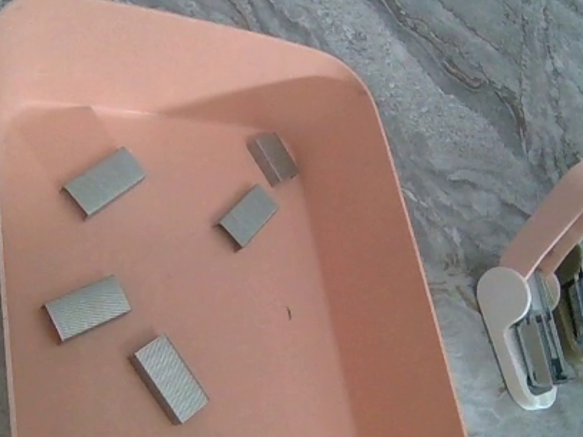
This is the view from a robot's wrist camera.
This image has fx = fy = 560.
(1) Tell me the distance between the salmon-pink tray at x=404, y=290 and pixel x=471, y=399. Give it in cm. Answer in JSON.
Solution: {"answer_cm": 8.6}
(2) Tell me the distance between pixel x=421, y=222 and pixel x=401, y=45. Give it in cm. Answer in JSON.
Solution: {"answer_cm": 10.8}
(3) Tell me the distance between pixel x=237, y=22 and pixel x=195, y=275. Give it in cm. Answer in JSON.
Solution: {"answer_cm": 12.4}
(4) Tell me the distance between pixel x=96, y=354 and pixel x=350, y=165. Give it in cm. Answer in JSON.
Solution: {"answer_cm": 11.4}
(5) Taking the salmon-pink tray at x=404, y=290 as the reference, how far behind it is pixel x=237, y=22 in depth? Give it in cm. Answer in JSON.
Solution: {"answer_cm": 6.0}
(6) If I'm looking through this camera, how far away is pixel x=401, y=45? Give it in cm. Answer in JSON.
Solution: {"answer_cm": 32.1}
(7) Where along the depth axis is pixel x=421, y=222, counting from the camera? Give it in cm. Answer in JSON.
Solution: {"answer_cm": 27.2}
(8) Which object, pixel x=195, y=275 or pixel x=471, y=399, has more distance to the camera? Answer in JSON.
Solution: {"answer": "pixel x=471, y=399"}
